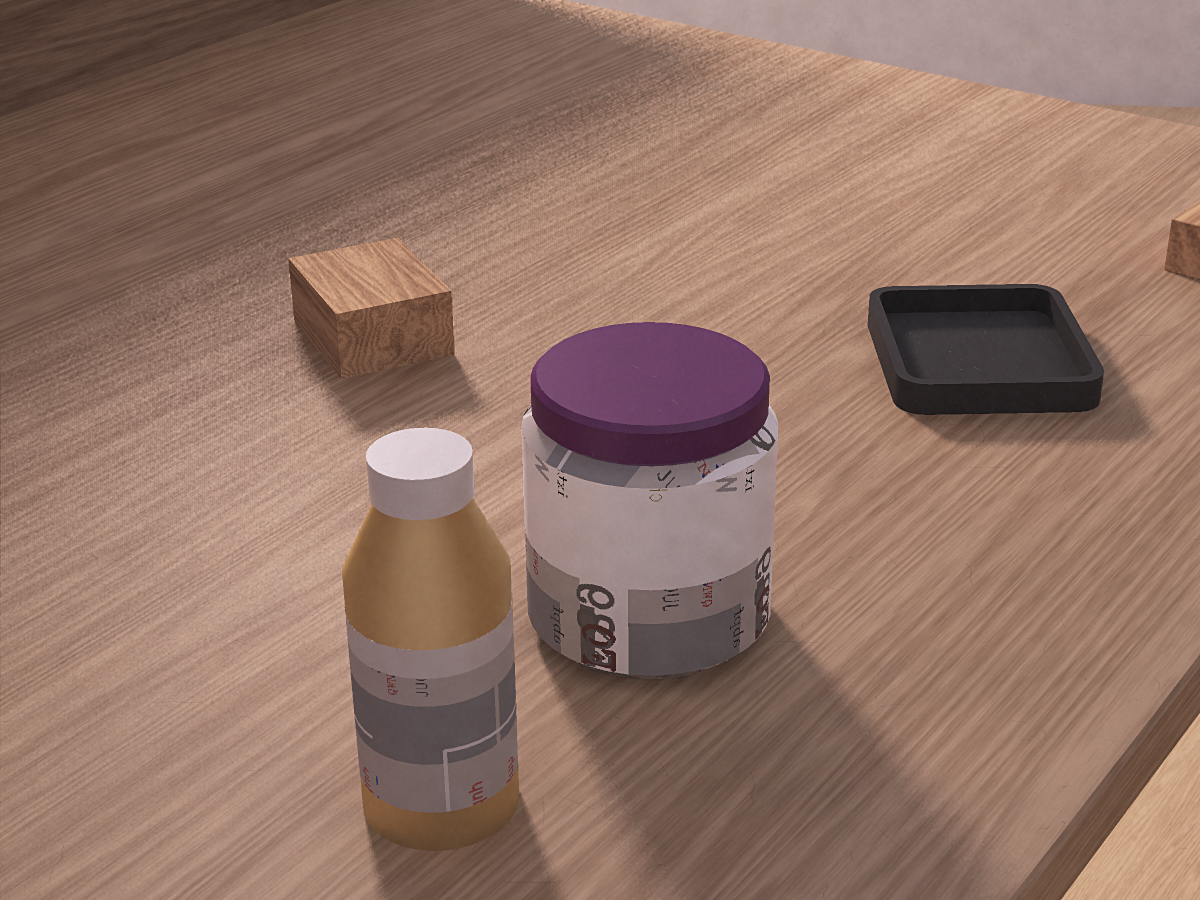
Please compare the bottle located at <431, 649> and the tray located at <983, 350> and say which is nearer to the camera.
the bottle
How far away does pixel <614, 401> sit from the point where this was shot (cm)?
61.3 centimetres
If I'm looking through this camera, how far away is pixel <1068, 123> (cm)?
113.2 centimetres
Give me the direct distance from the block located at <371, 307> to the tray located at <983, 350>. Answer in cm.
27.7 centimetres
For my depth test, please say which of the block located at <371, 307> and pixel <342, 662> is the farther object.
the block located at <371, 307>
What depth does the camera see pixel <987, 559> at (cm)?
71.2 centimetres
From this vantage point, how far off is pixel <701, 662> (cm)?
64.1 centimetres
